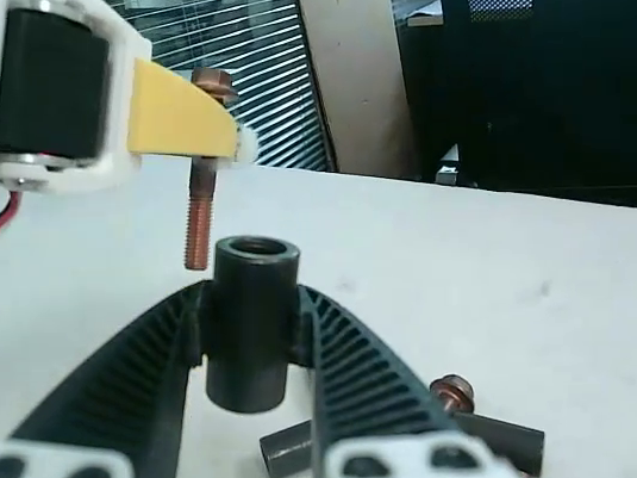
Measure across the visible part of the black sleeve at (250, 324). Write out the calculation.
Real span ≈ 2.0 cm
Edges: (207, 318), (297, 331)
Apparent span = √((297 − 207)² + (331 − 318)²) = 91 px
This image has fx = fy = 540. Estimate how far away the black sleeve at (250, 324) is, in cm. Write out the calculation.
Depth = focal length × real span / apparent span = 540 × 2.0 / 91 = 11.9 cm
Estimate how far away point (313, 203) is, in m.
0.455
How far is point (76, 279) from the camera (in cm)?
39.0
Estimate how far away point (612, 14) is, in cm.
62.5
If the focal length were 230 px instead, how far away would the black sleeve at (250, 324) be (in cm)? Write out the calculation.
Depth = focal length × real span / apparent span = 230 × 2.0 / 91 = 5.1 cm
